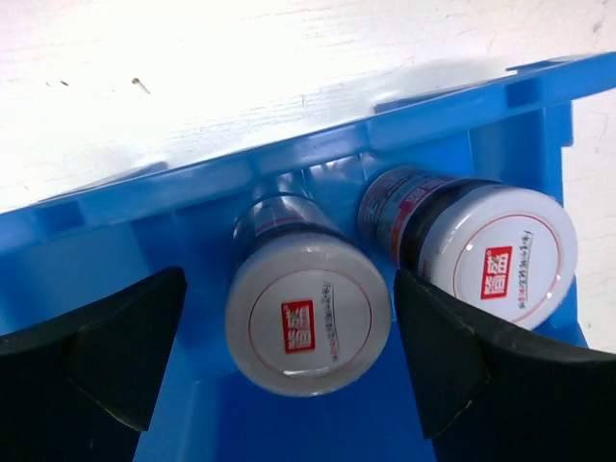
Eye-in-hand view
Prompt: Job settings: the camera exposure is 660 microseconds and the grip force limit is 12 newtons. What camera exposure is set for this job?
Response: The camera exposure is set to 660 microseconds.

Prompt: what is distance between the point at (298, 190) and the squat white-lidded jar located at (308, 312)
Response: 108 mm.

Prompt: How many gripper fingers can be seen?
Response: Two

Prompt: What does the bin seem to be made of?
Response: Blue plastic

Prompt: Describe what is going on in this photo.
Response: A gripper with two dark fingers is positioned around a jar with a pale round lid inside a blue plastic bin. Another similar jar leans in the corner of the bin, and both lids have a red label with white characters. The bin sits on a pale, scuffed surface.

